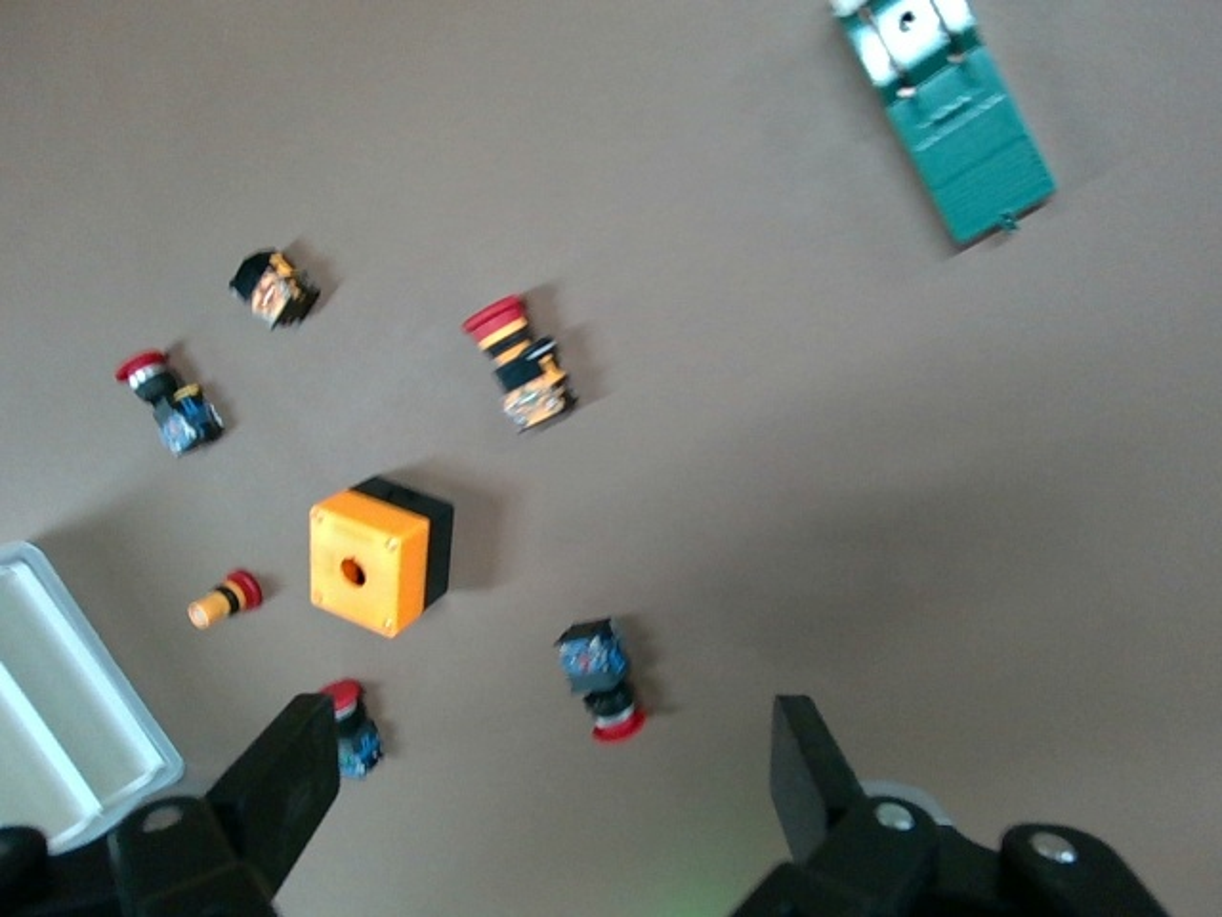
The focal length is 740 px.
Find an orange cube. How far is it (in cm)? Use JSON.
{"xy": [377, 558], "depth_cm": 47.5}
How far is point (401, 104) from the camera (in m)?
0.438
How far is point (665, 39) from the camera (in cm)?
37.5
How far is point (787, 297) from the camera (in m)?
0.394
